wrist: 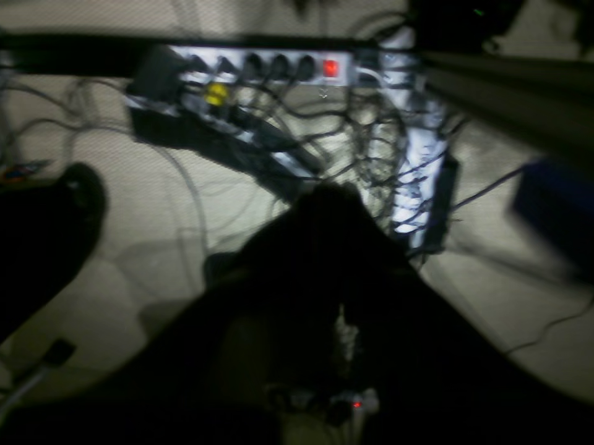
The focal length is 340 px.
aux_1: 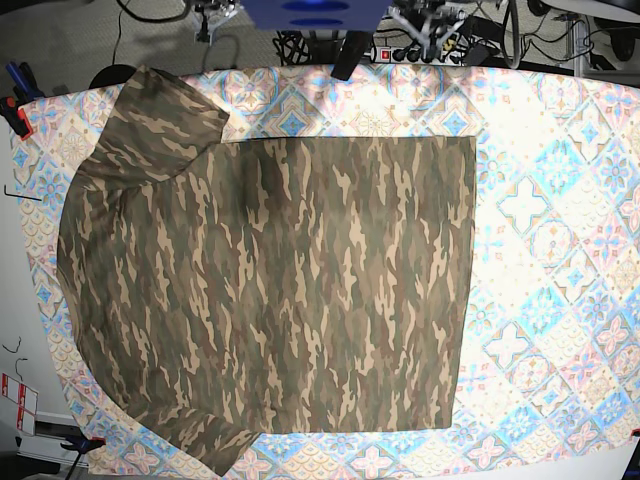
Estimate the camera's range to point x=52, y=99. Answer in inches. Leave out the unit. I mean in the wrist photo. 15.4
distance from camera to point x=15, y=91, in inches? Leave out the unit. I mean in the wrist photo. 15.4
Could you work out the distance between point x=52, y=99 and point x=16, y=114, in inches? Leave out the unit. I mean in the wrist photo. 2.0
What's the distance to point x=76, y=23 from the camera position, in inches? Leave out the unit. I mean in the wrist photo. 14.0
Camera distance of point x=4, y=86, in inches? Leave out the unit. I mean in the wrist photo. 15.4
